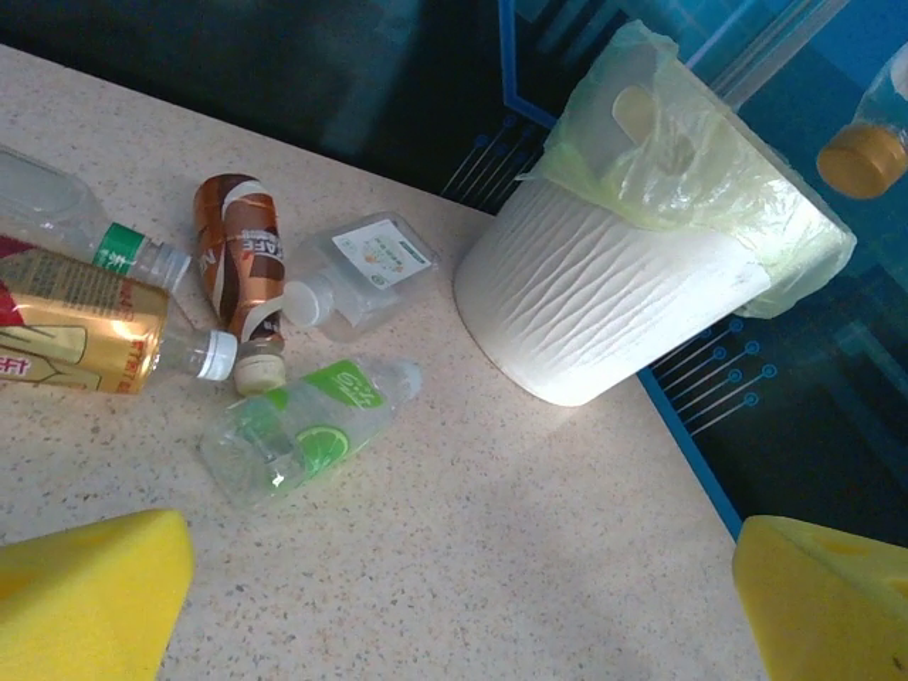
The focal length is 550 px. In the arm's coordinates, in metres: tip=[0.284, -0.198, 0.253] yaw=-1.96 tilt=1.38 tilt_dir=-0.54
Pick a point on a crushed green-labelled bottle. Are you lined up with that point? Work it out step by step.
Crushed green-labelled bottle: pixel (305, 433)
Spot straight below the gripper: below the picture
Offset right in the picture ~ 0.023 m
Offset up in the picture ~ 0.152 m
Picture right, in the arm's axes = (cos(yaw), sin(yaw)) = (cos(-1.96), sin(-1.96)) = (-0.379, -0.925)
Picture up, in the arm's axes = (-sin(yaw), cos(yaw)) = (0.925, -0.379)
Move = offset right * picture right + offset up * picture up = 0.023 * (-0.379, -0.925) + 0.152 * (0.925, -0.379) = (0.132, -0.079) m
New position = tip + move = (0.284, -0.198) + (0.132, -0.079) = (0.416, -0.277) m
Length of the move = sqrt(0.132**2 + (-0.079)**2) = 0.154 m
Lined up (within 0.02 m)? 0.154 >= 0.02, so no
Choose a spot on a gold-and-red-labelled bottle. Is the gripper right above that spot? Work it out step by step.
Gold-and-red-labelled bottle: pixel (71, 341)
Spot straight below the gripper: below the picture
Offset right in the picture ~ -0.102 m
Offset up in the picture ~ 0.153 m
Picture right, in the arm's axes = (cos(yaw), sin(yaw)) = (cos(-1.96), sin(-1.96)) = (-0.379, -0.925)
Picture up, in the arm's axes = (-sin(yaw), cos(yaw)) = (0.925, -0.379)
Move = offset right * picture right + offset up * picture up = -0.102 * (-0.379, -0.925) + 0.153 * (0.925, -0.379) = (0.180, 0.036) m
New position = tip + move = (0.284, -0.198) + (0.180, 0.036) = (0.464, -0.162) m
Length of the move = sqrt(0.180**2 + 0.036**2) = 0.184 m
Lined up (within 0.02 m)? 0.184 >= 0.02, so no
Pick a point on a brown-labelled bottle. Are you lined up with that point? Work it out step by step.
Brown-labelled bottle: pixel (239, 263)
Spot straight below the gripper: below the picture
Offset right in the picture ~ -0.052 m
Offset up in the picture ~ 0.266 m
Picture right, in the arm's axes = (cos(yaw), sin(yaw)) = (cos(-1.96), sin(-1.96)) = (-0.379, -0.925)
Picture up, in the arm's axes = (-sin(yaw), cos(yaw)) = (0.925, -0.379)
Move = offset right * picture right + offset up * picture up = -0.052 * (-0.379, -0.925) + 0.266 * (0.925, -0.379) = (0.266, -0.053) m
New position = tip + move = (0.284, -0.198) + (0.266, -0.053) = (0.550, -0.251) m
Length of the move = sqrt(0.266**2 + (-0.053)**2) = 0.271 m
Lined up (within 0.02 m)? 0.271 >= 0.02, so no
